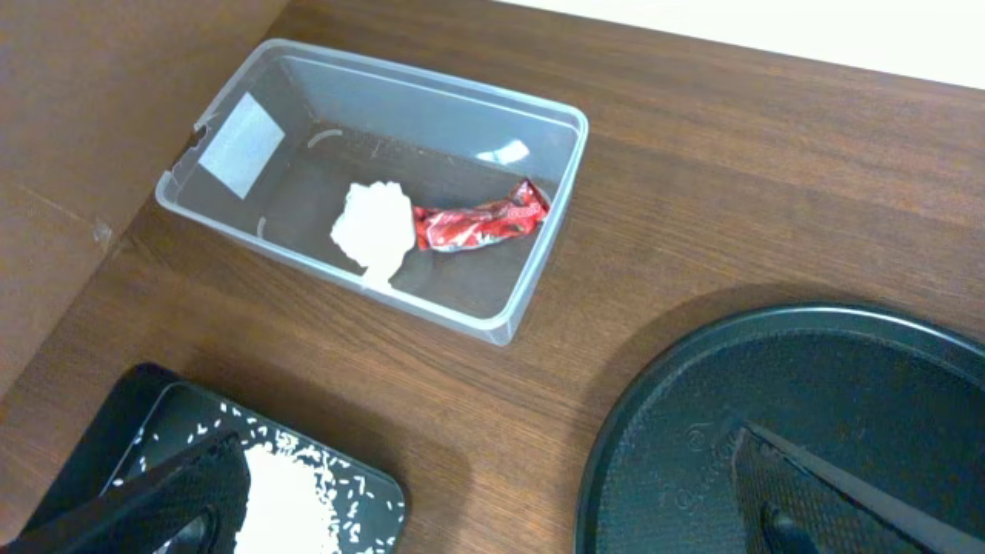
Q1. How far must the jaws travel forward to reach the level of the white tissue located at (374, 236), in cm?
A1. 34.4 cm.

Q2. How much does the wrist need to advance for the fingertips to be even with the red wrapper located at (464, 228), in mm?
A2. 336 mm.

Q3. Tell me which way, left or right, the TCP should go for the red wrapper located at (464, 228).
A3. Left.

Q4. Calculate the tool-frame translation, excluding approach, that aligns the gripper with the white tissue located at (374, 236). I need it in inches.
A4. Left by 4.2 in / down by 3.5 in.

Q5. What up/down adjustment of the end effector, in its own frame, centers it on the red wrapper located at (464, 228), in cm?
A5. Down by 7.9 cm.

